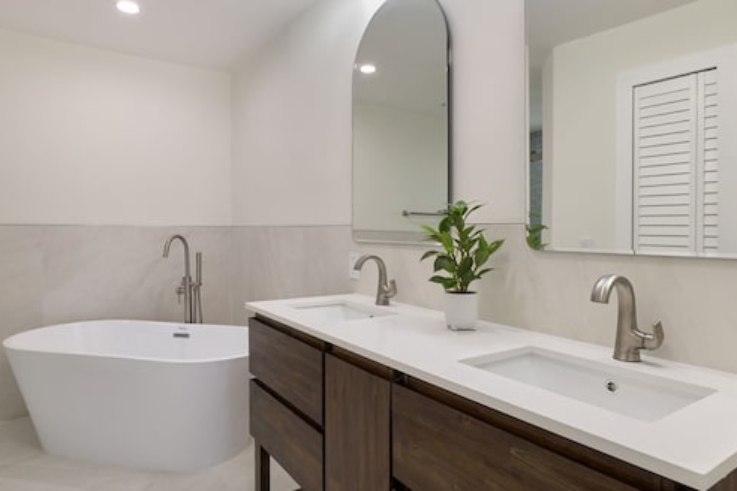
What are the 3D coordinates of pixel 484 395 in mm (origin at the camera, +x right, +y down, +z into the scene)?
(199, 259, 789)

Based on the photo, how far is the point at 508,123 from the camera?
1.38m

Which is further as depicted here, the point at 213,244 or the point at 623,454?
the point at 213,244

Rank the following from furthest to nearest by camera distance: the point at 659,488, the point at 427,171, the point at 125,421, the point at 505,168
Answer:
the point at 125,421
the point at 427,171
the point at 505,168
the point at 659,488

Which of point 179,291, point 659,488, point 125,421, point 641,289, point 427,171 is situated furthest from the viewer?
point 179,291

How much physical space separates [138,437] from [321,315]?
1209mm

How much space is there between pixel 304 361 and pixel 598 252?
0.86 m

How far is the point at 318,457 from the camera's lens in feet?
4.28

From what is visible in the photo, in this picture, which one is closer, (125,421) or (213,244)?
(125,421)

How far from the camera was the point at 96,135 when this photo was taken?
2986 millimetres

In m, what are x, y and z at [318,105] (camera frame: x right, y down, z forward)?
(-0.27, -0.74, 2.35)

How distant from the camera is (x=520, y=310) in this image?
4.40ft

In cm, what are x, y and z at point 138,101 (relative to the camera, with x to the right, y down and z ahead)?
(-161, -101, 312)

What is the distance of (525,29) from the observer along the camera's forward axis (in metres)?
1.32

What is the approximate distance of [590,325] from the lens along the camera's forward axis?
117cm

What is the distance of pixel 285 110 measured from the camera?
2679mm

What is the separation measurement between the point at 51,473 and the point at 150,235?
1544 mm

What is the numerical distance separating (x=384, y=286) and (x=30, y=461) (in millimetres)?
2065

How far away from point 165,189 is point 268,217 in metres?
0.92

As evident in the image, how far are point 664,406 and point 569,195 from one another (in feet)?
1.84

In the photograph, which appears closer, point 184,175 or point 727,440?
point 727,440

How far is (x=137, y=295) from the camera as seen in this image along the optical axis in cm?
316

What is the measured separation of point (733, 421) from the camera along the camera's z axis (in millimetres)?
699
